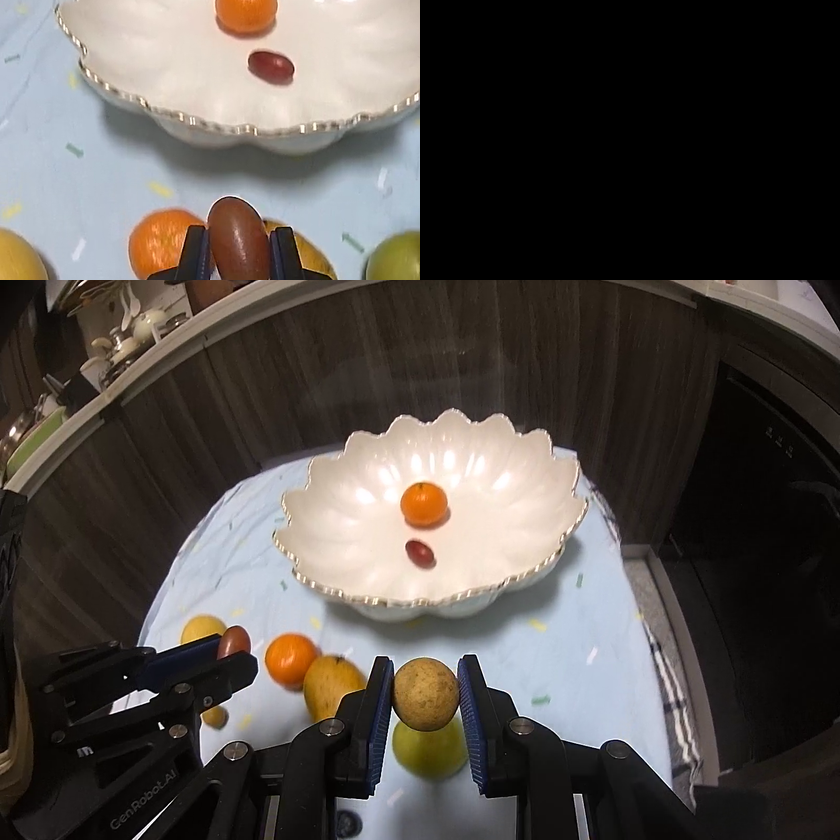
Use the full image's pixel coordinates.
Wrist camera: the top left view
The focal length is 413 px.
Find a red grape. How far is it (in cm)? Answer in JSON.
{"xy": [271, 66], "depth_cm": 27.8}
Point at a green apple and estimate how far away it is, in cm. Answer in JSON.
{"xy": [409, 273], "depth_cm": 18.1}
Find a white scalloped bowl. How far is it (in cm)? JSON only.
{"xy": [150, 28], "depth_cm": 31.5}
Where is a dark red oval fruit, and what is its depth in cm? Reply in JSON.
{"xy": [239, 246], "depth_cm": 11.3}
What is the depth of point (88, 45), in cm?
24.5
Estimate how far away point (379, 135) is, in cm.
27.0
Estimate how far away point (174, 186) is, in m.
0.248
